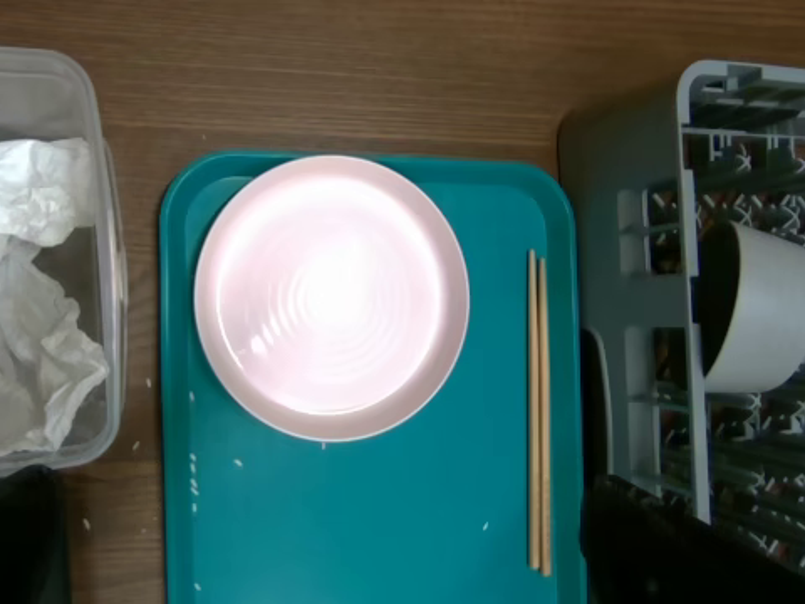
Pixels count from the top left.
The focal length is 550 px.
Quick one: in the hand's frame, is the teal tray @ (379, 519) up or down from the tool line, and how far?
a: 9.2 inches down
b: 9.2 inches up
a
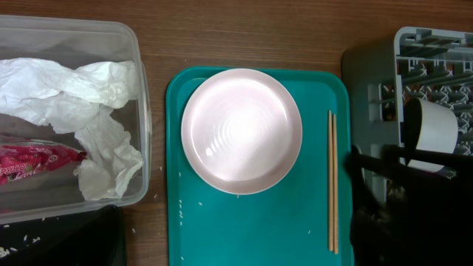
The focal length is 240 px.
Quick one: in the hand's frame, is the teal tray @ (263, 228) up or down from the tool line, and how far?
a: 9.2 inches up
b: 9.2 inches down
b
